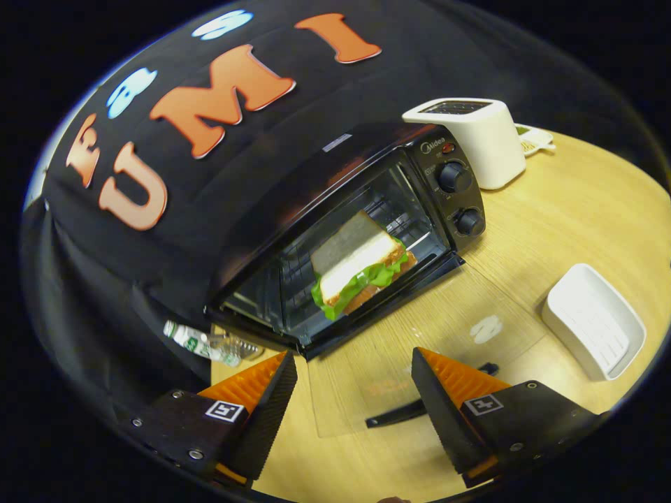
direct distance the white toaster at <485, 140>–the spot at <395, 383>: 379 millimeters.
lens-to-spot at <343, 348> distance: 284 millimeters.
